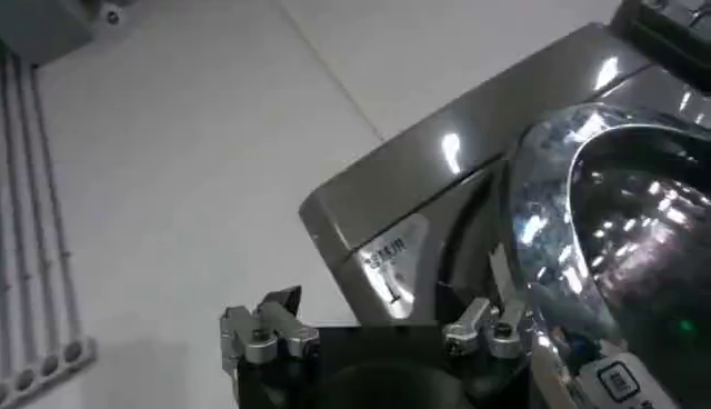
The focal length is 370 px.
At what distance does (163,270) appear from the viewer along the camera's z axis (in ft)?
3.97

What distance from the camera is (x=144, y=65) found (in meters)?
1.67

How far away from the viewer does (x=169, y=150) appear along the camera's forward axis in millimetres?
1432

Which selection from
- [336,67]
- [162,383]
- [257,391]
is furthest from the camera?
[336,67]

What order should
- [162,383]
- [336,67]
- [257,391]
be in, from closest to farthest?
[257,391] < [162,383] < [336,67]

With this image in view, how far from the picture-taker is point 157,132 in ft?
4.86

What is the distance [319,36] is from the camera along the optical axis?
161.3cm

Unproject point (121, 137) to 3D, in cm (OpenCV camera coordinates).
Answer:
(-95.1, -27.8, 149.4)

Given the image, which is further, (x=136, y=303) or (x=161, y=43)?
(x=161, y=43)

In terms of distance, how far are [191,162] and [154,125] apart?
28.1 cm

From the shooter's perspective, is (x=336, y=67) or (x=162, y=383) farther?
(x=336, y=67)

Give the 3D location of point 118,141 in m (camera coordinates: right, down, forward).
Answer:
(-0.958, -0.258, 1.485)

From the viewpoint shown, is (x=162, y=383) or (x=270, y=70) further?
(x=270, y=70)

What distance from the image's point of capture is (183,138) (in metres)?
1.45

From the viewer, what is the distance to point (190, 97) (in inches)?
60.79

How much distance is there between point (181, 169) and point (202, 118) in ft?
0.79

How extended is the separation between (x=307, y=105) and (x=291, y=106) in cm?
6.4

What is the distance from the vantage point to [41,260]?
1.29 metres

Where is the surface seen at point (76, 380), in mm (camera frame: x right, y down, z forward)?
(-830, 526, 1091)

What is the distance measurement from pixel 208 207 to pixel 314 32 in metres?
0.91

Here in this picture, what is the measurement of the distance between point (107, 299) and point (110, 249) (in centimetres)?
18.0

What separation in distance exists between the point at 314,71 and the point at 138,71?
82.9cm

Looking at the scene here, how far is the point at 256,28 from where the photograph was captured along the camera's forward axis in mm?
1686
